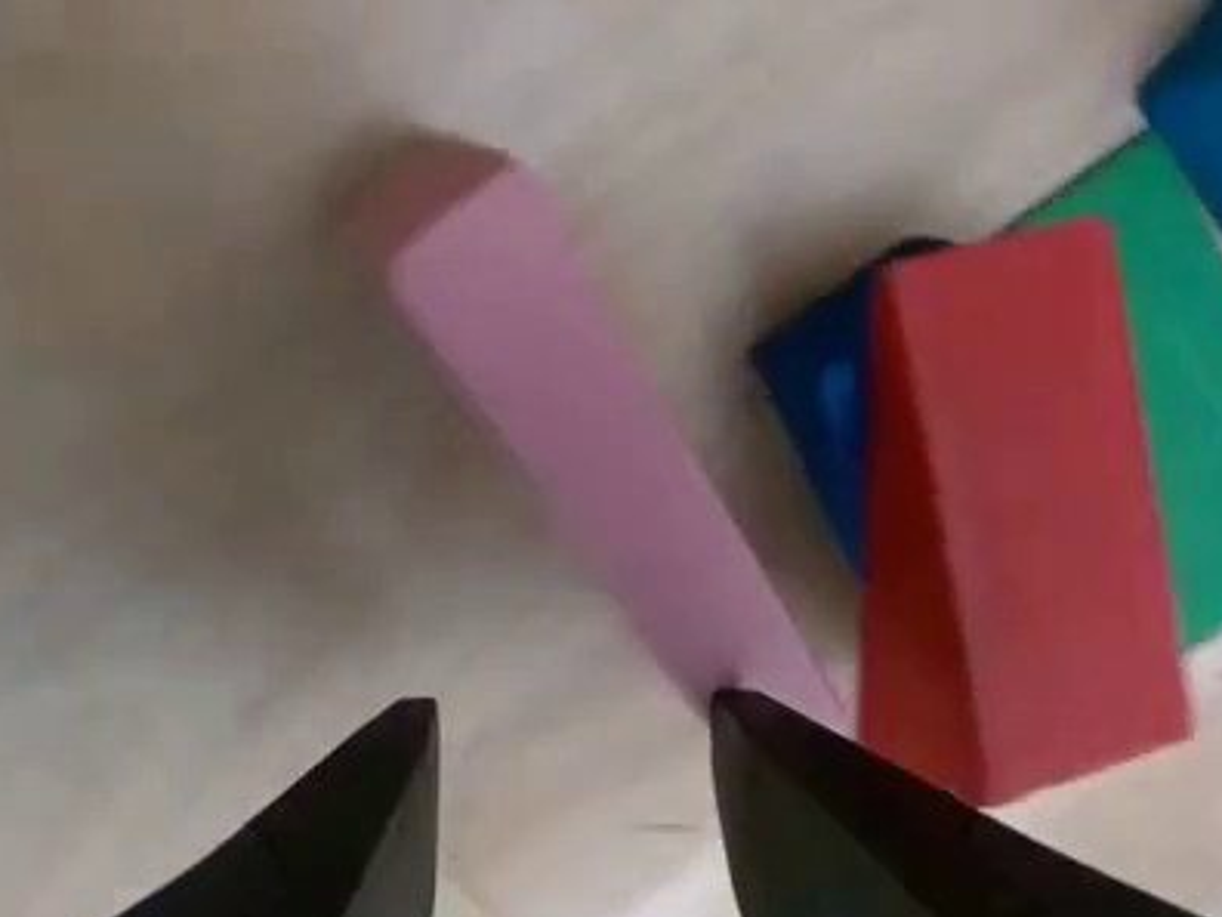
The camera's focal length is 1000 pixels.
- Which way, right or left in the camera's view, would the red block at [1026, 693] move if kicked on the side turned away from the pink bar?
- Left.
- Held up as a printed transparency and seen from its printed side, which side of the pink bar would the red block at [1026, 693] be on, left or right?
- Right.
